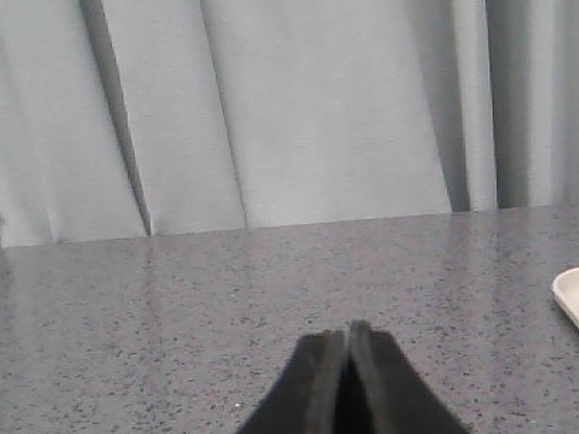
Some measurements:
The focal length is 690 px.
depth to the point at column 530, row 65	61.1 cm
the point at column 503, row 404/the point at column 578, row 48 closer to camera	The point at column 503, row 404
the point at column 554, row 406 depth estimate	30.7 cm
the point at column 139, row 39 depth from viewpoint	59.5 cm
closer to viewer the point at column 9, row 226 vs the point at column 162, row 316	The point at column 162, row 316
